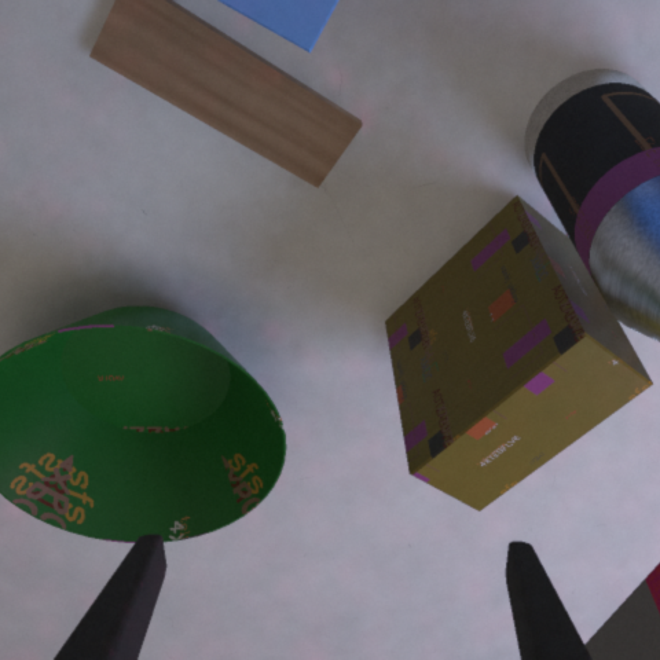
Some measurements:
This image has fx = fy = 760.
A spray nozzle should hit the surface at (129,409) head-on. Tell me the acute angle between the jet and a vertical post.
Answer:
About 0 deg.
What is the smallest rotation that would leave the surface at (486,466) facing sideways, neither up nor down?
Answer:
About 90 deg.
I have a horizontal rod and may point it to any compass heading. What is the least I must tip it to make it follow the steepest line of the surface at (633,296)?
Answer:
About 66 deg.
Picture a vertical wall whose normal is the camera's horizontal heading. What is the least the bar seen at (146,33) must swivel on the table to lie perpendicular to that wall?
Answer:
About 54 deg.
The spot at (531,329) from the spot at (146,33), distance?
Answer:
About 7 inches.
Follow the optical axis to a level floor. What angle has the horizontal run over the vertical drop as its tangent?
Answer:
About 38 deg.
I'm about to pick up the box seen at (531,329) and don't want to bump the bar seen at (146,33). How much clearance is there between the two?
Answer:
About 3 inches.
